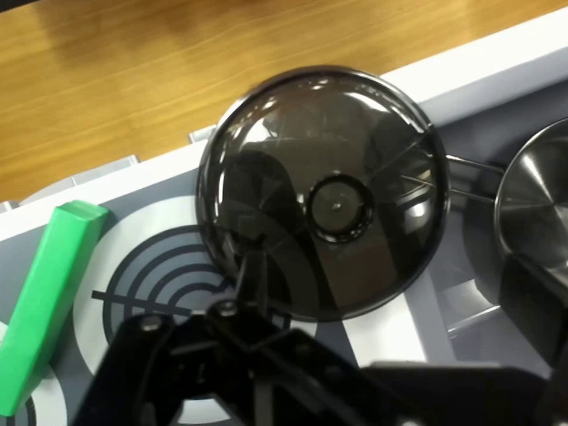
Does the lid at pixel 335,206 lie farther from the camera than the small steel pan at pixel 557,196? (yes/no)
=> No.
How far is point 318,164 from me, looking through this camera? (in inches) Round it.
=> 8
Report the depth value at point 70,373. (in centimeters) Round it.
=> 22
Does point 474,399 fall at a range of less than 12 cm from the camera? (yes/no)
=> Yes.
